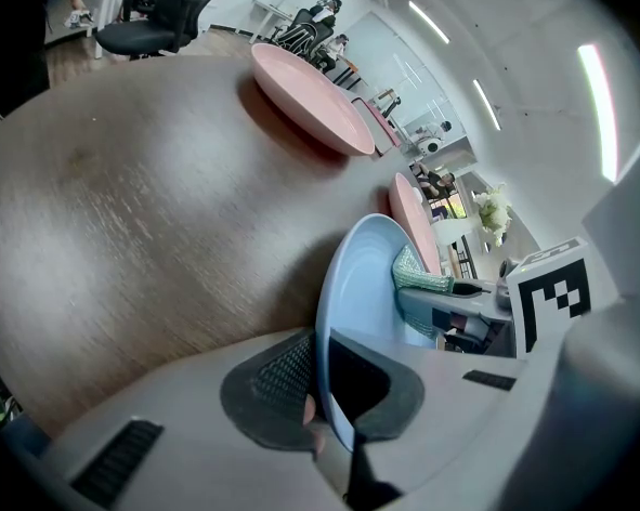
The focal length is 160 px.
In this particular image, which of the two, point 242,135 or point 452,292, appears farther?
point 452,292

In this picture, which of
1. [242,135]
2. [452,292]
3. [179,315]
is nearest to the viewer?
[179,315]

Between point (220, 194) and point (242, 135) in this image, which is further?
point (242, 135)

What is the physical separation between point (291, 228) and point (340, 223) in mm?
65

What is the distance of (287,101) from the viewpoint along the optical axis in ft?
0.42

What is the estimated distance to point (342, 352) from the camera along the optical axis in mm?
84

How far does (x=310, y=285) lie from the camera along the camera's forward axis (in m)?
0.12

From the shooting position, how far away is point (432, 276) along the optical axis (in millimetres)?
158

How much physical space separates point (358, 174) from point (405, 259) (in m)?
0.15

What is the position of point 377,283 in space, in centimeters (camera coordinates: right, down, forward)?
(5.8, 2.8, 16.1)

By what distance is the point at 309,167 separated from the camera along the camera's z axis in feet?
0.54

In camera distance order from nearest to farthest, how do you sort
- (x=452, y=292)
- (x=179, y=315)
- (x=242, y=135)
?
(x=179, y=315) → (x=242, y=135) → (x=452, y=292)

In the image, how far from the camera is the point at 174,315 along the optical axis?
0.201 ft

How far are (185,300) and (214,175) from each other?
0.08m

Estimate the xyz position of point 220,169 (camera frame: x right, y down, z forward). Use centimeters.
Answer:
(-7.0, -6.0, 9.6)

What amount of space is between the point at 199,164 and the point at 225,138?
3.7 cm

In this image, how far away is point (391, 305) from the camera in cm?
17.3

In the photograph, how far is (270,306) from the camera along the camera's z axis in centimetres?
9.7

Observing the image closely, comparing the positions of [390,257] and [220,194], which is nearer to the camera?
[220,194]

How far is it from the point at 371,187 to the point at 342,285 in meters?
0.21

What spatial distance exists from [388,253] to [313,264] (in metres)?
0.10

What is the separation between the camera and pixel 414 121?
3.15 meters

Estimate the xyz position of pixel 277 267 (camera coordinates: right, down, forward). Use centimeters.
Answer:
(-2.9, 0.9, 10.8)
